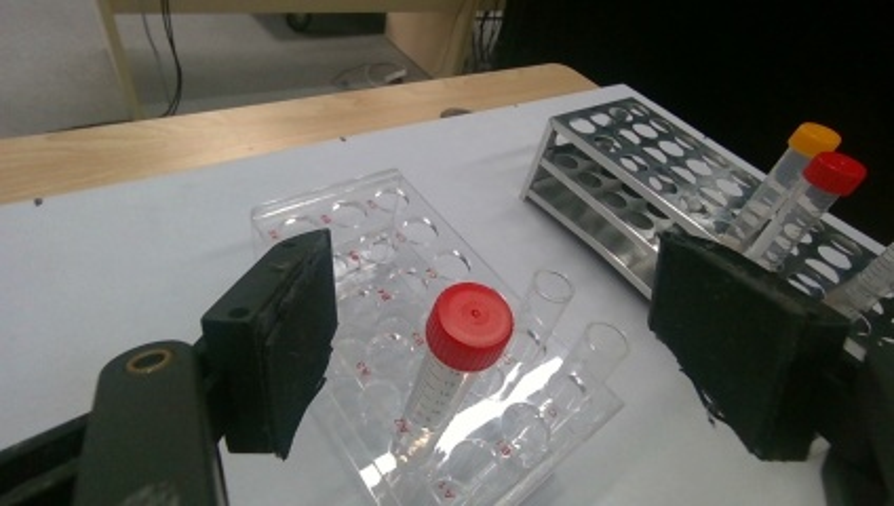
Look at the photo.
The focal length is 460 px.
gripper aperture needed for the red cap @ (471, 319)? Approx. 20 millimetres.
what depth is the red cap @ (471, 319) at Approx. 113 millimetres.
